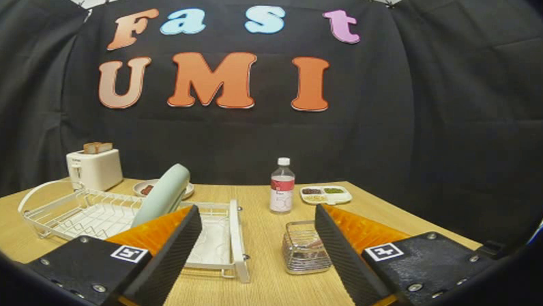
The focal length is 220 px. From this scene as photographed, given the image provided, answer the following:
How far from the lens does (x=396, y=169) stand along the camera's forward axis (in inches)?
37.18

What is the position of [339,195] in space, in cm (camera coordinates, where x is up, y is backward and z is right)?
(-16.0, -70.2, 22.4)

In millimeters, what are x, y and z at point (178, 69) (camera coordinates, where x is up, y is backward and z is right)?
(389, -798, -379)

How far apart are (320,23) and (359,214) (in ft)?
2.946

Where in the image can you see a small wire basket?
(306, 249)

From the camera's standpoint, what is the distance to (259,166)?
883 mm

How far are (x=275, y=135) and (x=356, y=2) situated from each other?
91.1cm

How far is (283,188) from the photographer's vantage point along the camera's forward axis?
1.817ft

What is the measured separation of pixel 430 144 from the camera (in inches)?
32.84

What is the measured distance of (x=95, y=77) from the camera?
75.5 cm

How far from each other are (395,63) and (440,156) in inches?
21.03

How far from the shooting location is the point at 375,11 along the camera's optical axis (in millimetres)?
854

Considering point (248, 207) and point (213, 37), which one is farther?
point (213, 37)

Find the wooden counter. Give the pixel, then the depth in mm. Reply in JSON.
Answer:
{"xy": [260, 294], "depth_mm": 271}

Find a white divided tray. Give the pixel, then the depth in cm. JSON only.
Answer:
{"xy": [326, 194], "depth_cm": 71.8}

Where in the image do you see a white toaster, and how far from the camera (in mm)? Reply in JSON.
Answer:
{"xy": [94, 169], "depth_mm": 527}

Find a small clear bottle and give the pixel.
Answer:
[282, 186]

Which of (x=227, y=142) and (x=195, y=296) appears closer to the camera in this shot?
(x=195, y=296)

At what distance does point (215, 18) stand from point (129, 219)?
93.7 cm

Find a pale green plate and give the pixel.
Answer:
(163, 195)

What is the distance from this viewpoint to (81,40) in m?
0.685

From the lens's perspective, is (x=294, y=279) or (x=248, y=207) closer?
(x=294, y=279)

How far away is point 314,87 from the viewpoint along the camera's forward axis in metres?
0.868
